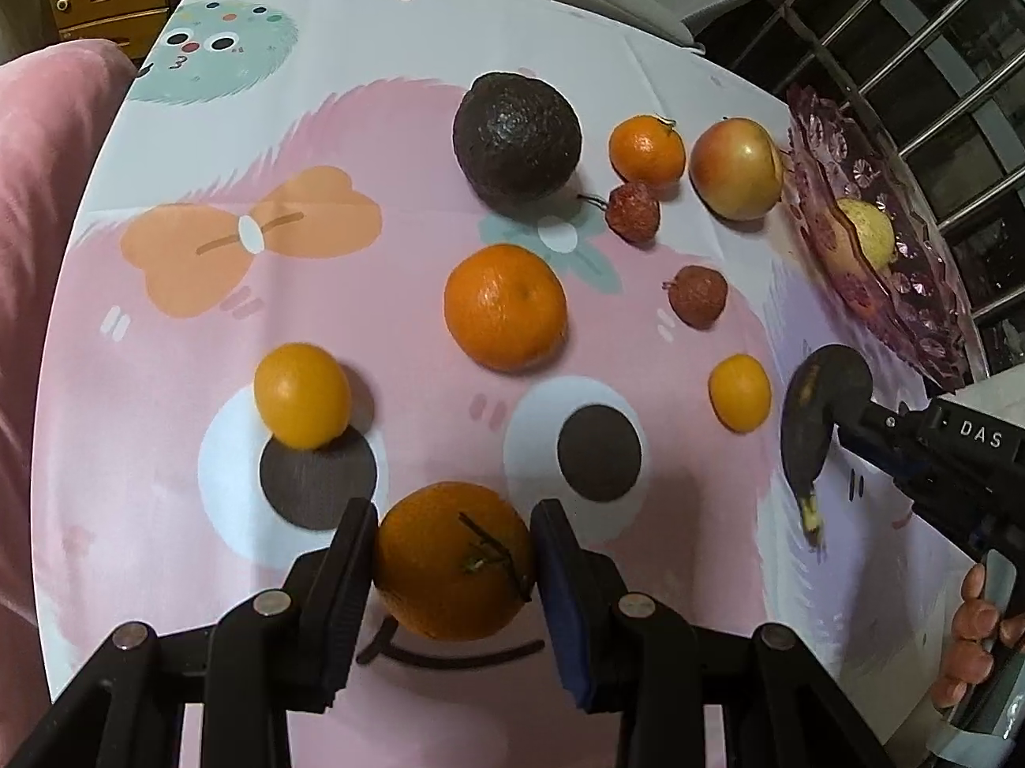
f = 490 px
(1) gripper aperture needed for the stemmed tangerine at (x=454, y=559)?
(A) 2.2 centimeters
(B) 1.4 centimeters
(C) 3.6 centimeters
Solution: (C)
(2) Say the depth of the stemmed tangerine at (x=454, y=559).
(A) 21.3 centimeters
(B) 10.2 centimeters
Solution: (B)
